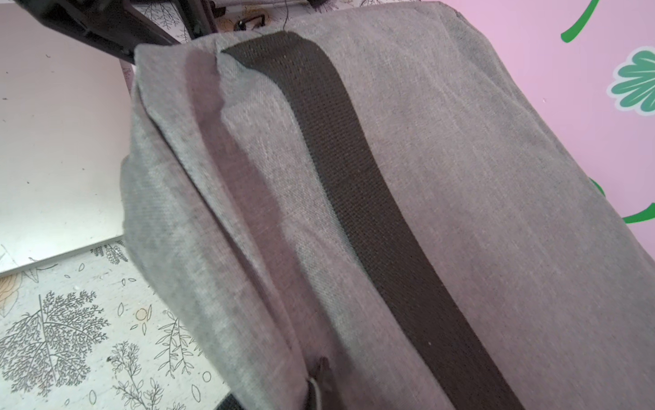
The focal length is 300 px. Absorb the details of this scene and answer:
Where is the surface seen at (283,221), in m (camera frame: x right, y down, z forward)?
(-0.016, 0.006, 0.106)

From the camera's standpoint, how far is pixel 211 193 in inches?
3.23

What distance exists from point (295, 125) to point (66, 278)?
20.2 centimetres

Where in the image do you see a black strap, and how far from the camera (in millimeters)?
(366, 211), 126 millimeters

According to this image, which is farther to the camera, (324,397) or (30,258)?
(30,258)

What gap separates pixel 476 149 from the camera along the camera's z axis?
0.19 meters

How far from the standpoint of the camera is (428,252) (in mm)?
143

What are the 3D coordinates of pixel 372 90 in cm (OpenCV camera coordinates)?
(2.2, -5.4, 15.8)

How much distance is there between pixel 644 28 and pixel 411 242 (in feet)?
1.20

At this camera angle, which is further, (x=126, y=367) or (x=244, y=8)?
(x=244, y=8)

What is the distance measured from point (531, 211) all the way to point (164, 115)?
0.21 metres

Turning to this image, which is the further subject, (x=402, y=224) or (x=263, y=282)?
(x=402, y=224)

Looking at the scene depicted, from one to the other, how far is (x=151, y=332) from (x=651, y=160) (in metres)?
0.49

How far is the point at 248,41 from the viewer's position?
12.3 cm

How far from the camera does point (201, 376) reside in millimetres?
203

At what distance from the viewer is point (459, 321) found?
0.14 meters

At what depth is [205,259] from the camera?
0.07 m

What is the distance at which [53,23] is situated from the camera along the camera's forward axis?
10.9 cm
